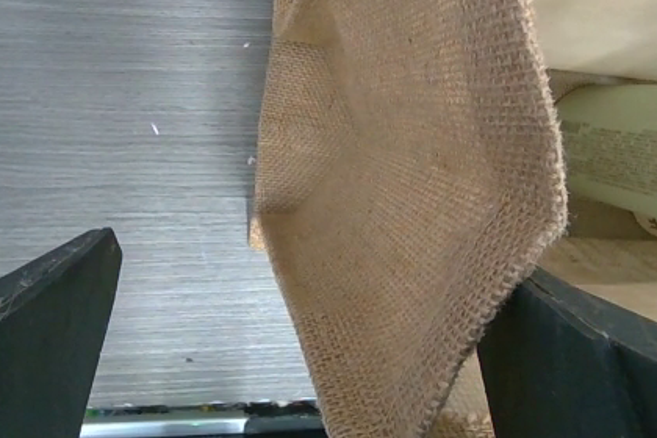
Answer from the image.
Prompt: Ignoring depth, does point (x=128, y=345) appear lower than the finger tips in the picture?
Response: yes

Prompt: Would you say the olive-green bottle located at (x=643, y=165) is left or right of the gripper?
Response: right

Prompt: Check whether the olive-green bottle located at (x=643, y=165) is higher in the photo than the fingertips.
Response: yes

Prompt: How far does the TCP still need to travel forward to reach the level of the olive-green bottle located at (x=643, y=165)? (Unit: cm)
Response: 10.6

